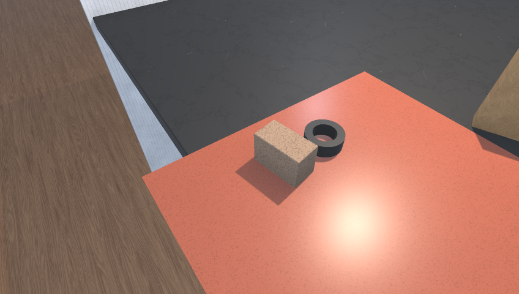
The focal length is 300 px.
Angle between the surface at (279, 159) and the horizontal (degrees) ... 90
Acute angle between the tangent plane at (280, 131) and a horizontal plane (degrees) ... 0
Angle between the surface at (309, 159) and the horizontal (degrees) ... 90
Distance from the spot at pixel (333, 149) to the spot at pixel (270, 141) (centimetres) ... 8.7
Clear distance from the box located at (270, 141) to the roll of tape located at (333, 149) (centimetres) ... 2.2
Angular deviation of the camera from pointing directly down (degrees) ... 44
